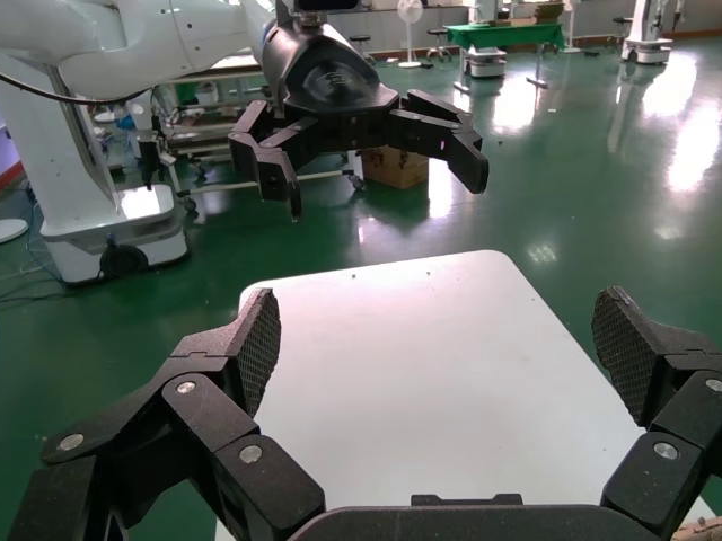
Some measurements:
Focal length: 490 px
How far from the surface at <152, 322> is the rounded white table at <429, 362>? [meters] -> 1.71
Tell me how far it is between the surface at <547, 215> and the surface at <526, 253>. [meters] -> 0.45
Can you tell me which is farther away, the surface at <526, 253> or the rounded white table at <429, 362>? -> surface at <526, 253>
Compute the depth of the surface at <599, 130> in camera coordinates. [meters] -> 3.97
I need the actual distance from the surface at <529, 349> to the surface at <599, 130>, not the on-screen one. [meters] -> 3.85
